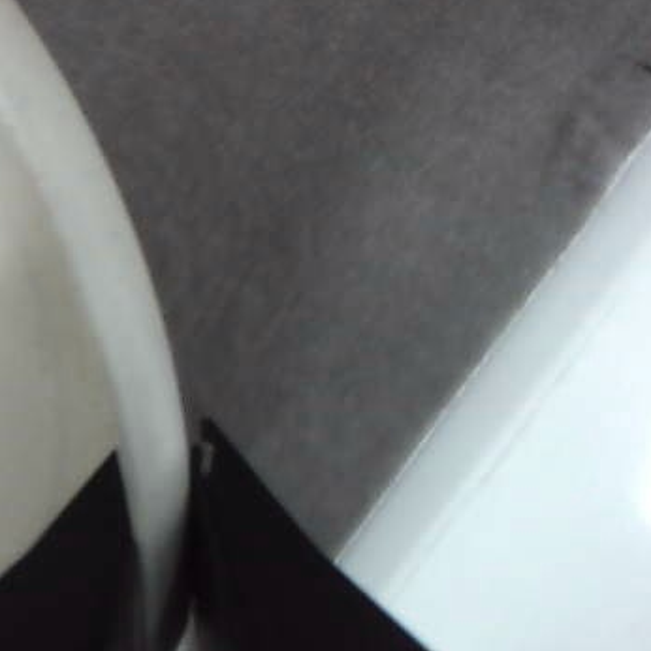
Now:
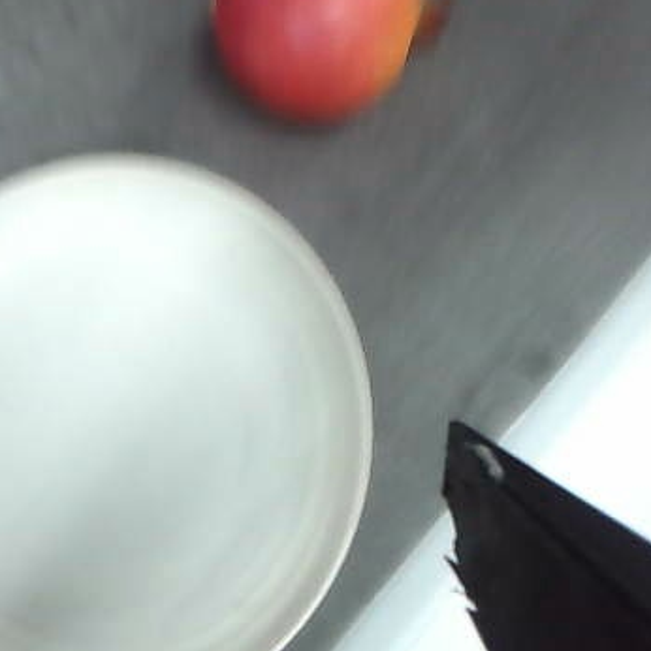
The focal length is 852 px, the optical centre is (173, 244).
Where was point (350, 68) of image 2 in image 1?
out of view
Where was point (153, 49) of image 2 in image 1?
out of view
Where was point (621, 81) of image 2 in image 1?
out of view
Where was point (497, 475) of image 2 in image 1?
on the gripper
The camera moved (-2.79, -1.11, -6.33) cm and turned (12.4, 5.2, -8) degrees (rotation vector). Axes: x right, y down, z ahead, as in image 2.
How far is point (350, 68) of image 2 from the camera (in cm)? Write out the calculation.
Match in image 1: out of view, so can't triangulate
Depth ≈ 30.5 cm
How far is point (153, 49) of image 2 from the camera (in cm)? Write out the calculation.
Match in image 1: out of view, so can't triangulate
Depth ≈ 36.9 cm
